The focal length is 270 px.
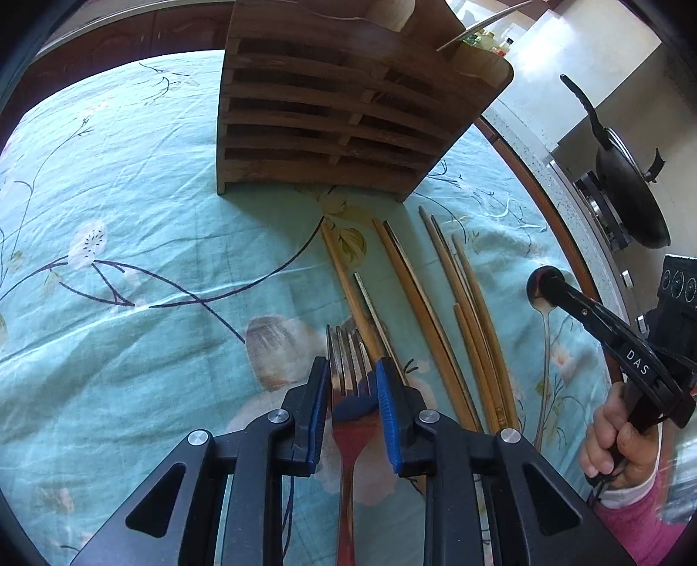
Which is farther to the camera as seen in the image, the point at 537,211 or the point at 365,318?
the point at 537,211

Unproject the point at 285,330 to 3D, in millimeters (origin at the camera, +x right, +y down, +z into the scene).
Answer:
(-33, 16, 127)

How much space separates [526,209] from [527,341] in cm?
23.6

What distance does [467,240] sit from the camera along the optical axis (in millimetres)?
217

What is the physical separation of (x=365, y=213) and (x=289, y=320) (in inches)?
3.68

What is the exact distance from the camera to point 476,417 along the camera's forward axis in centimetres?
14.8

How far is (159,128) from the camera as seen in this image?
13.8 centimetres

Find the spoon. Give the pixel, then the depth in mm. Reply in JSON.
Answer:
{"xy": [543, 301], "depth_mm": 170}

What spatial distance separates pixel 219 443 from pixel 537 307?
0.219 m

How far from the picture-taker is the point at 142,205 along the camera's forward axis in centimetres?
11.6

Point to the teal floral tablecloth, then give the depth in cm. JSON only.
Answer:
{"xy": [131, 217], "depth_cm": 11.1}

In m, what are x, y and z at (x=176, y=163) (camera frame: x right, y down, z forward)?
(-0.119, -0.091, 0.135)

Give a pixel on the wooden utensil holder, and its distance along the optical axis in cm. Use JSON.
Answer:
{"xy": [330, 118], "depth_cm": 11.6}

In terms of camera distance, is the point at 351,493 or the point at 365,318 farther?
the point at 365,318

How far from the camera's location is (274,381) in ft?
0.377

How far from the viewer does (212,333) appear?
0.365 feet

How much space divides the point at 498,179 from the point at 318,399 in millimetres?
386

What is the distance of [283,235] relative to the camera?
0.147 metres

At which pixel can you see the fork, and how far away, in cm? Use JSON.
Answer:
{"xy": [348, 370], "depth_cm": 13.1}

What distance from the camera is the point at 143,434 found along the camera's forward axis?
0.079m

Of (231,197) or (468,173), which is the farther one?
(468,173)
